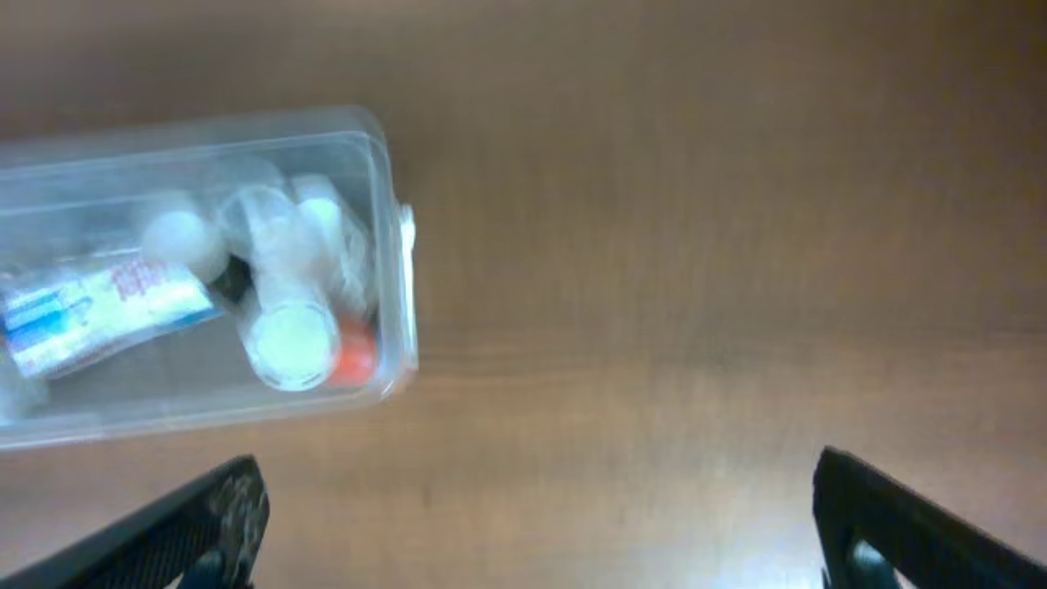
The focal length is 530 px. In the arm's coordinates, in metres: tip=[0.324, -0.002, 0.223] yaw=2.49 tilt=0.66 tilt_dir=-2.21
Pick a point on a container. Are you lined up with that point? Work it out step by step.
Container: pixel (82, 182)
Spot straight below the gripper: (524, 437)
Gap right in the image ≈ -0.222 m
Gap up in the image ≈ 0.124 m
Image right, in the arm's axes = (cos(yaw), sin(yaw)) = (cos(2.49), sin(2.49)) = (-0.795, 0.606)
Image up, in the arm's axes = (-sin(yaw), cos(yaw)) = (-0.606, -0.795)
Move = gap right × image right + gap up × image up = -0.222 × (-0.795, 0.606) + 0.124 × (-0.606, -0.795) = (0.101, -0.233) m
Target = tip + move = (0.324, -0.002) + (0.101, -0.233) = (0.425, -0.235) m
Length of the move = √(0.101² + (-0.233)²) = 0.254 m
Lined up (within 0.02 m)? 0.254 ≥ 0.02, so no
